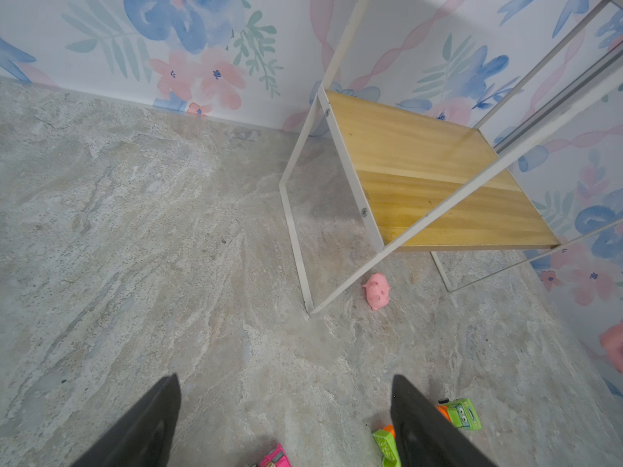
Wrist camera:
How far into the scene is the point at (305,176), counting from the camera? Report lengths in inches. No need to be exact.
19in.
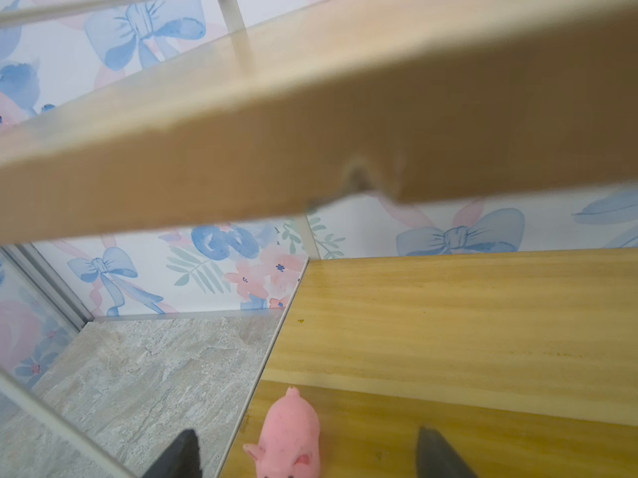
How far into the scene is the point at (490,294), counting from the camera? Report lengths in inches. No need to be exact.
9in.
